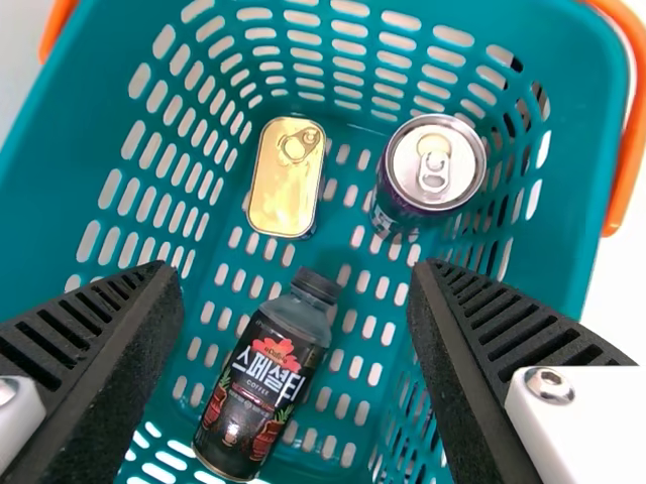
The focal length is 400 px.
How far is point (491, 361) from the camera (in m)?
0.08
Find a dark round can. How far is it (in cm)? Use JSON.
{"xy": [436, 164], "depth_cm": 21.5}
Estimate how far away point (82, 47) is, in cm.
18.8
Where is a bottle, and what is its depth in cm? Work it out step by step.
Pixel: (264, 378)
Opposite edges: (231, 355), (304, 394)
Apparent span = sqrt((304 - 231)^2 + (394 - 355)^2) = 83 px
Physical span: about 6.2 cm
Distance = focal length * physical span / apparent span = 400 * 6.2 / 83 = 29.9 cm
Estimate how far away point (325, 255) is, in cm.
36.6
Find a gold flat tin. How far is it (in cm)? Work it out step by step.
Pixel: (287, 178)
Opposite edges: (276, 236), (296, 118)
Apparent span = sqrt((296 - 276)^2 + (236 - 118)^2) = 120 px
Physical span: about 10.2 cm
Distance = focal length * physical span / apparent span = 400 * 10.2 / 120 = 34.0 cm
